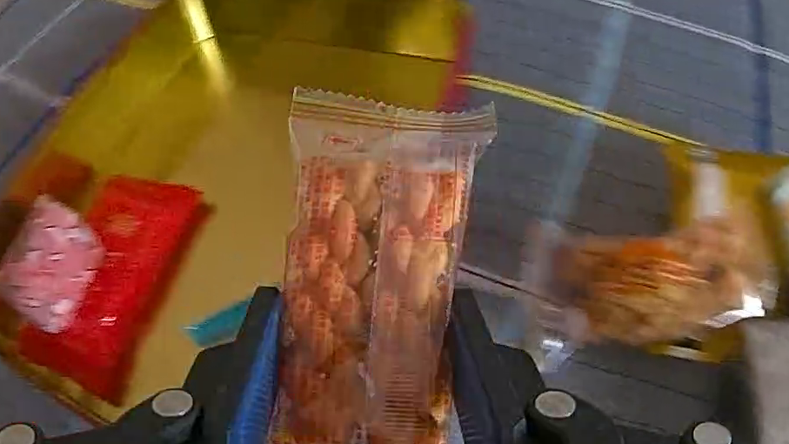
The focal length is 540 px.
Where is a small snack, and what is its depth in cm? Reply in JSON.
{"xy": [383, 176], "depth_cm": 12.1}
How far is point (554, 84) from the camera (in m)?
0.275
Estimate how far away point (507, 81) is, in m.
0.280
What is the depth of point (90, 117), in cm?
25.1
